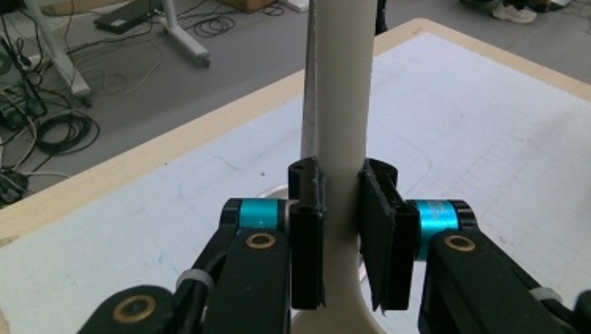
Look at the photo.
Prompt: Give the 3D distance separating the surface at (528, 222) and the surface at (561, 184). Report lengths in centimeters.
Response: 9.6 centimeters

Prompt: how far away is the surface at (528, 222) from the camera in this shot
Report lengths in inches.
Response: 15.3 inches

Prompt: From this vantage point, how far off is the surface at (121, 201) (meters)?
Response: 0.389 meters

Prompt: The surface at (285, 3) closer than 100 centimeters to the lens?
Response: no

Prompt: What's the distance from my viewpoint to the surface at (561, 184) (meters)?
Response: 0.431 meters

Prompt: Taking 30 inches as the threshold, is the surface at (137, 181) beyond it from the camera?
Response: no

